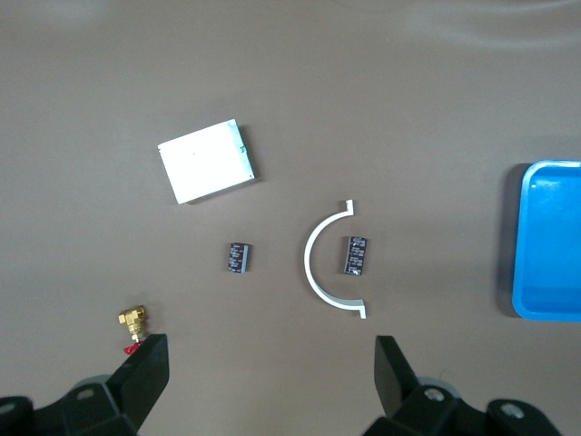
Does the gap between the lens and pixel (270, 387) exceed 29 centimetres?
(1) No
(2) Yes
2
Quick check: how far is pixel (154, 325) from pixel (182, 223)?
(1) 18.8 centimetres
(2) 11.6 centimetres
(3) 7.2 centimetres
1
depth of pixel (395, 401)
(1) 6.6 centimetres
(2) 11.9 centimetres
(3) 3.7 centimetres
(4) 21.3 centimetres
2
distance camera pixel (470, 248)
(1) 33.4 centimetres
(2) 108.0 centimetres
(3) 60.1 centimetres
3
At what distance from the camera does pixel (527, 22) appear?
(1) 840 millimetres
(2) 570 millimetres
2
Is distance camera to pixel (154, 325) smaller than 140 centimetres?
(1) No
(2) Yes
2
